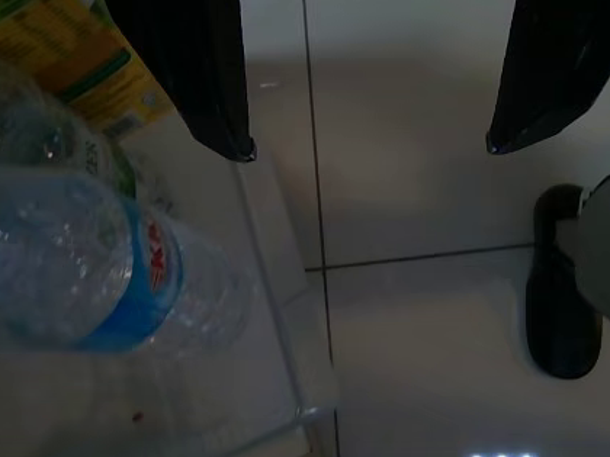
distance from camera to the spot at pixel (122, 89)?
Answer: ~29.6cm.
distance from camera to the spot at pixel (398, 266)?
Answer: ~62.5cm.
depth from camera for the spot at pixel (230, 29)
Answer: ~8.7cm.
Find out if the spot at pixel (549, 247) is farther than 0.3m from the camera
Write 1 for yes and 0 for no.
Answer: 1
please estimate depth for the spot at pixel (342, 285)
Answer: ~61.8cm.
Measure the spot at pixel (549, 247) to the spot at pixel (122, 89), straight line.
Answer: ~44.9cm.
